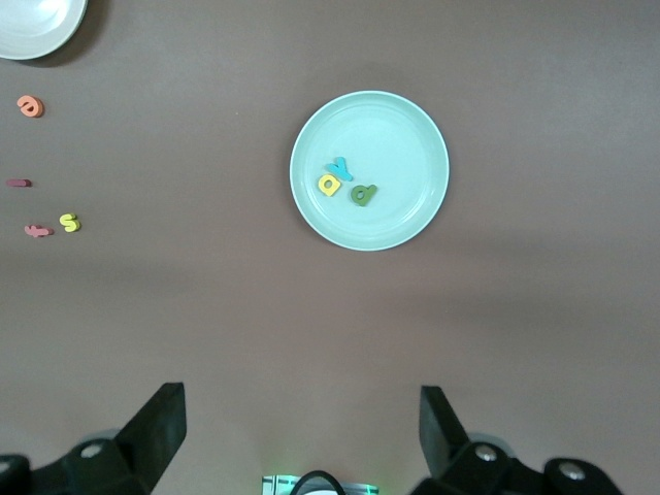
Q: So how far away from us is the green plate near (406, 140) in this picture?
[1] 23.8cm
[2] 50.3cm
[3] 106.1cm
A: 2
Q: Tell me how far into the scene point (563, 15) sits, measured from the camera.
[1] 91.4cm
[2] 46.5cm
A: 2
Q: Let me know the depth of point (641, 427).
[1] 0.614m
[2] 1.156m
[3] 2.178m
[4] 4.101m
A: 1
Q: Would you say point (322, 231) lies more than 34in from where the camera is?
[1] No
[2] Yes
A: 1
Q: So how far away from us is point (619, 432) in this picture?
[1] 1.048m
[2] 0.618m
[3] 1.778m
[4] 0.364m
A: 2
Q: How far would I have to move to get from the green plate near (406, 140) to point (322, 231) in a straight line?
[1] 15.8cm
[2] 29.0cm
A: 1
